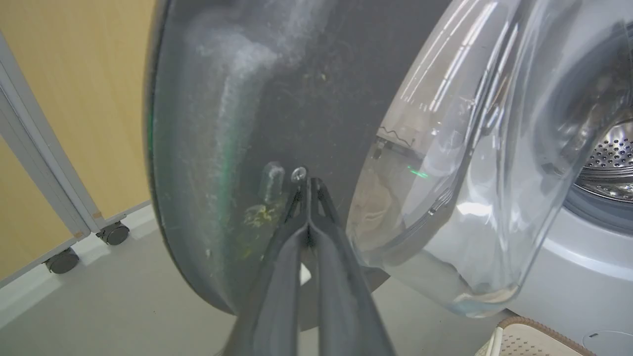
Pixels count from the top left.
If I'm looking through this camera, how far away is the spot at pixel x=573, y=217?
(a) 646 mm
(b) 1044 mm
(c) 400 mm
(c) 400 mm

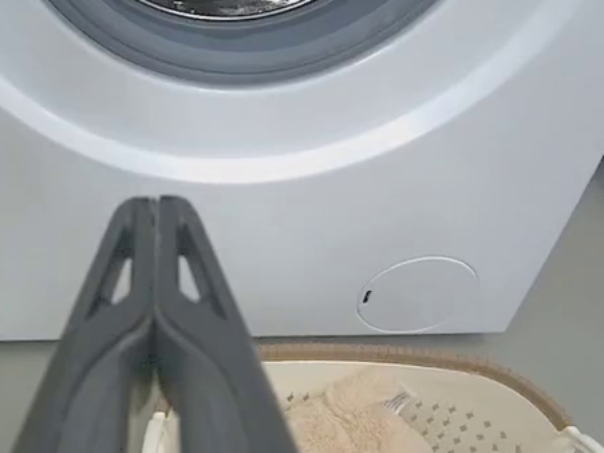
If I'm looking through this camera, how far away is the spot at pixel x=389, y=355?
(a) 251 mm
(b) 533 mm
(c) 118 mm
(b) 533 mm

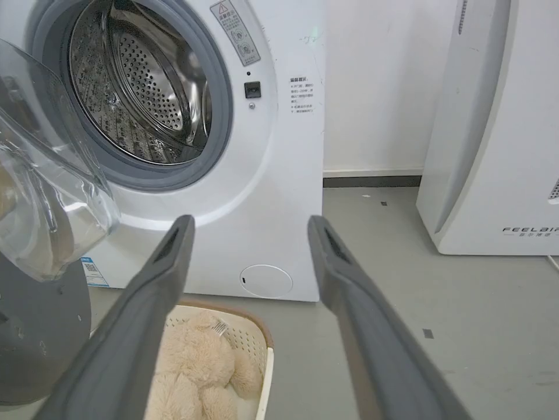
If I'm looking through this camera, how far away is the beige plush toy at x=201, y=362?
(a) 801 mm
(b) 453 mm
(b) 453 mm

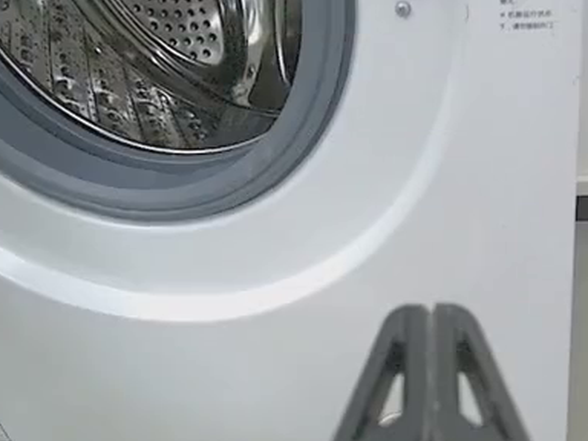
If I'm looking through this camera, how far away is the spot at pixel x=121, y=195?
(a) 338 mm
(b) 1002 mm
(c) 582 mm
(c) 582 mm

